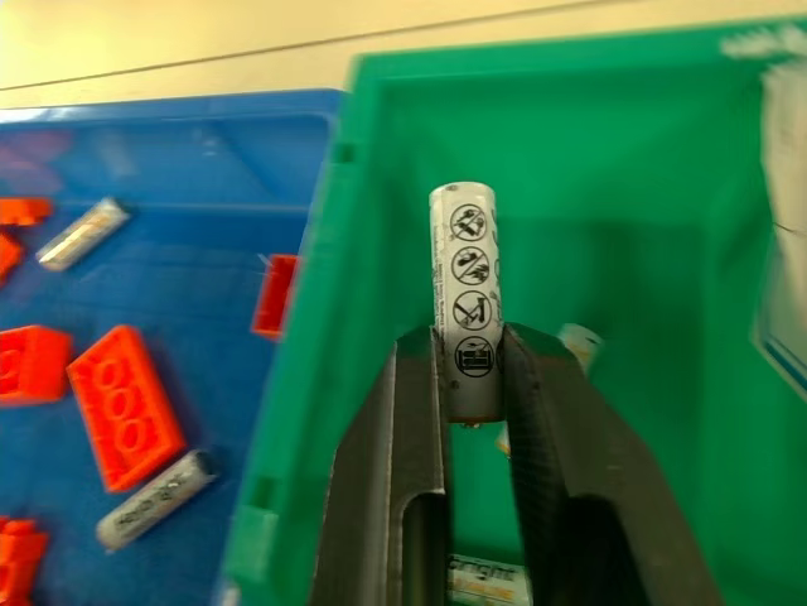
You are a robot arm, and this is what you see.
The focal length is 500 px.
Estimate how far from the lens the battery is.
3.7 in
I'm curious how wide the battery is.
0.5 in
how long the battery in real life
1.9 in
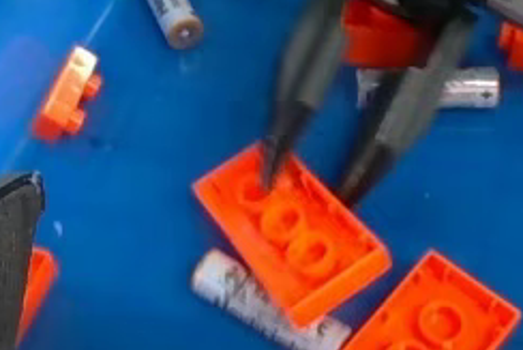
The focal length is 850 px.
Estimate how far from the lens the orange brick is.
9.6 in
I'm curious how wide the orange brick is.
1.2 in
